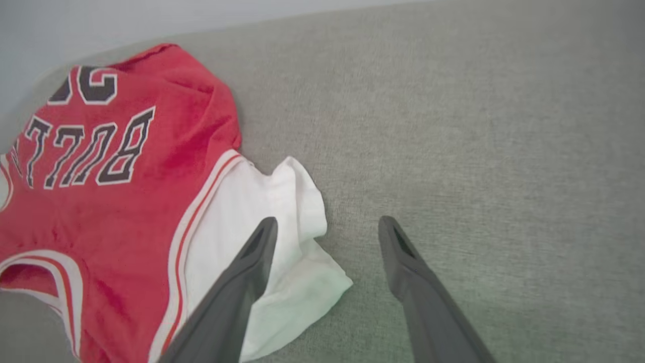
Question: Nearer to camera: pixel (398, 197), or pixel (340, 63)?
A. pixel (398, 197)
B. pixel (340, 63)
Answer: A

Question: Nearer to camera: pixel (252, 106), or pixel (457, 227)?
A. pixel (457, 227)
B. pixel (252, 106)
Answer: A

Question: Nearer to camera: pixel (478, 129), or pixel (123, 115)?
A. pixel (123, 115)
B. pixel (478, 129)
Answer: B

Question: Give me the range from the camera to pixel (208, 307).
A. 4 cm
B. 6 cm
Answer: B

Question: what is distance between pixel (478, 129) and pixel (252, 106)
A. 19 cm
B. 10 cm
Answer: A

